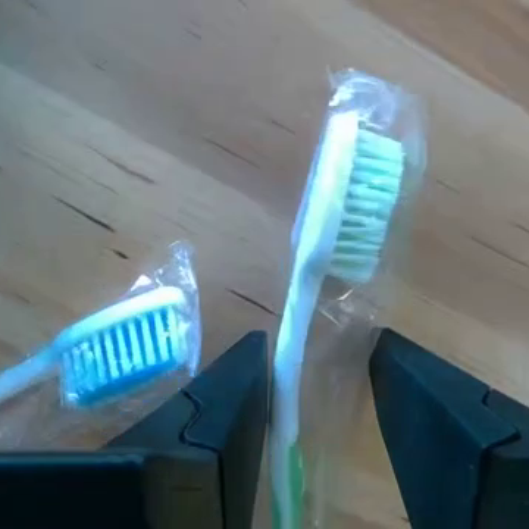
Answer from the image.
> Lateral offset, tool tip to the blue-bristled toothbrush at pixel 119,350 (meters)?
left by 0.04
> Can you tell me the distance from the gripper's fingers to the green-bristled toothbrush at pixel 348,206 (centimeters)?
3
